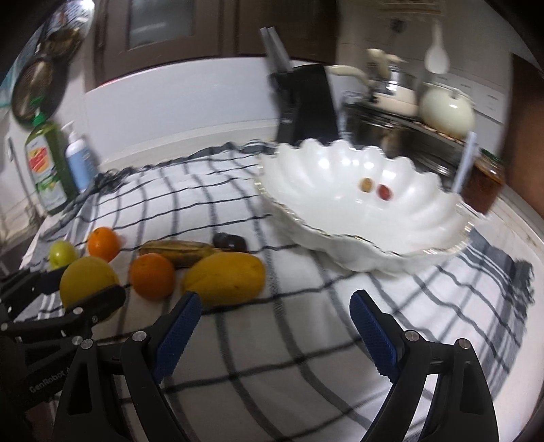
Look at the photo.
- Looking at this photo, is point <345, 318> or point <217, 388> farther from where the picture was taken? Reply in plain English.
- The more distant is point <345, 318>.
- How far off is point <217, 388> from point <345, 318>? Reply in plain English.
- I'd say 12 cm.
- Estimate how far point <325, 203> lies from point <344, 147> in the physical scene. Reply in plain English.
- About 13 cm, straight-line.
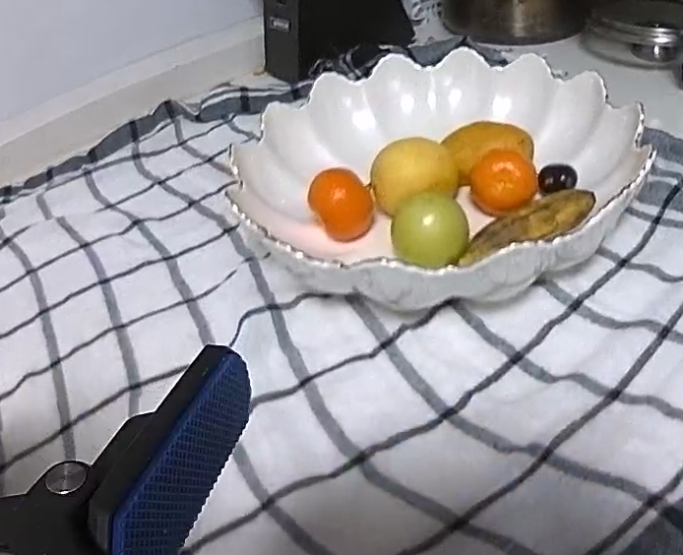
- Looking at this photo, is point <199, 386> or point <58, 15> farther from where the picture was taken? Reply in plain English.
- The more distant is point <58, 15>.
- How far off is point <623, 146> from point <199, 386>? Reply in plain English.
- I'd say 36 cm.
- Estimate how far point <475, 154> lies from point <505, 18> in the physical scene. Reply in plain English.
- About 33 cm, straight-line.
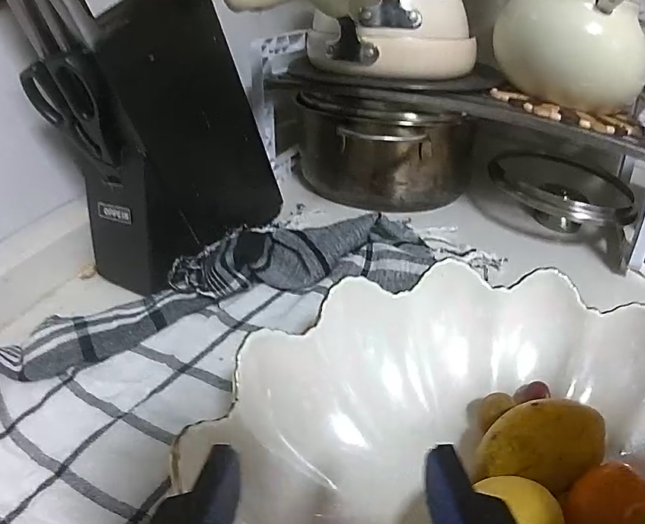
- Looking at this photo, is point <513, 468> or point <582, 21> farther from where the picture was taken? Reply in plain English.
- The more distant is point <582, 21>.
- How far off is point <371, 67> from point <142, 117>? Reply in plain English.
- I'd say 22 cm.
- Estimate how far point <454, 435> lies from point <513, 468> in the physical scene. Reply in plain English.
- About 5 cm, straight-line.
